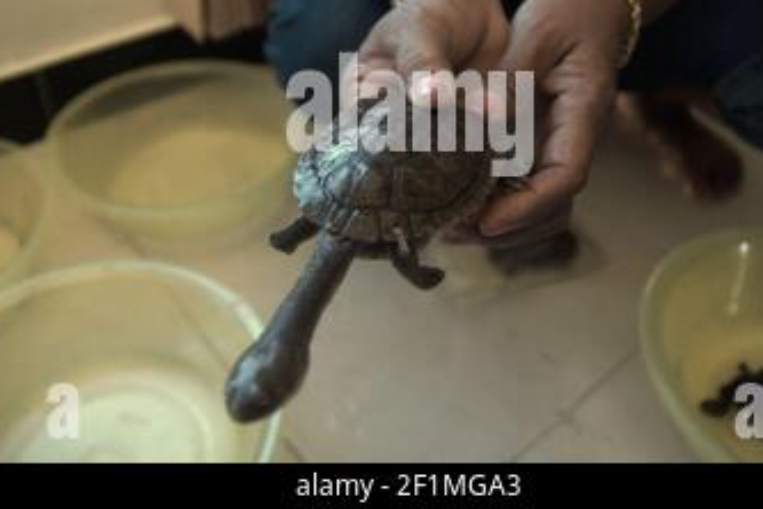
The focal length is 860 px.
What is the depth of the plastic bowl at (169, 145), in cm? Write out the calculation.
Endpoints: (52, 155), (293, 155)
Real span ~ 33.9 cm
Span in pixels = 293 - 52 = 241 px
Distance from the camera = focal length * real span / span in pixels = 860 * 33.9 / 241 = 121.0 cm
